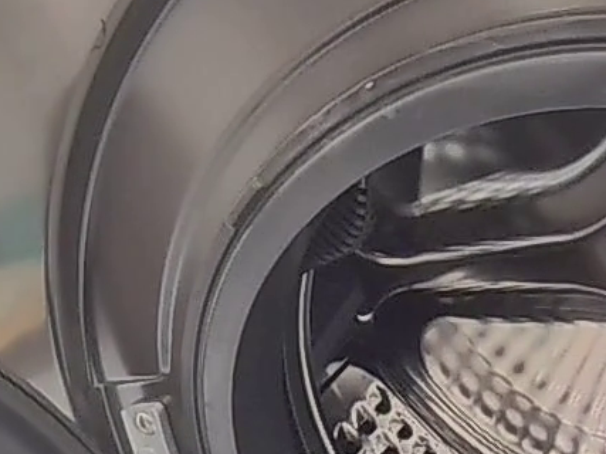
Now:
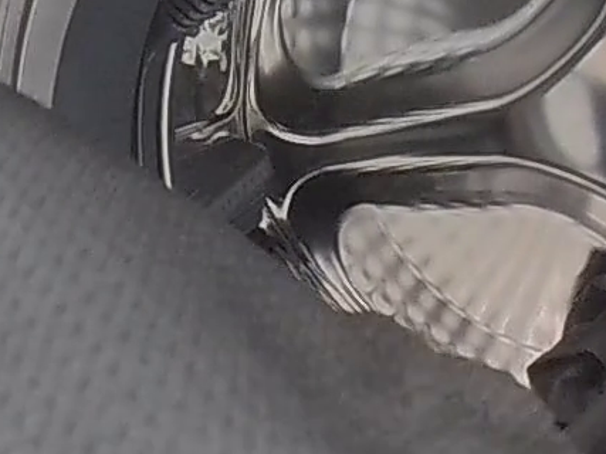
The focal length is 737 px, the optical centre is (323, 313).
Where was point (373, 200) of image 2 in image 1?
[454, 313]
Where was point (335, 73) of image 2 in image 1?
[415, 202]
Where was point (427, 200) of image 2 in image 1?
[499, 315]
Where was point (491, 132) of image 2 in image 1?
[558, 259]
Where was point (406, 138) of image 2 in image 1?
[482, 262]
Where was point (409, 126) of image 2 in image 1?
[484, 253]
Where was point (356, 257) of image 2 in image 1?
[437, 357]
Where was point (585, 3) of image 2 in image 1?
out of view
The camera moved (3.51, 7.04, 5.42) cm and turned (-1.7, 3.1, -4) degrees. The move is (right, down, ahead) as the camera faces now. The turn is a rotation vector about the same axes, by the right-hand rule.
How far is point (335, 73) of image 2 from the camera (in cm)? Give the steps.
Same point in image 1: (415, 202)
Lens distortion: too large to triangulate
Estimated depth: about 50.1 cm
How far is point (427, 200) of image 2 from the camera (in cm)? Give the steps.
Same point in image 1: (499, 315)
Lens distortion: small
Without the rotation = (499, 315) rotated by (1.7, -3.1, 4) degrees = (458, 304)
Parallax in y = 304 - 200 = 104 px
Pixels from centre = 304 - 313 = -9 px
Depth = (focal length * move down - pixels from centre * move ahead) / parallax = (737 * 7.04 - (-9) * 5.42) / 104 = (5188.48 - (-48.78)) / 104 = 5237.26 / 104 = 50.4 cm
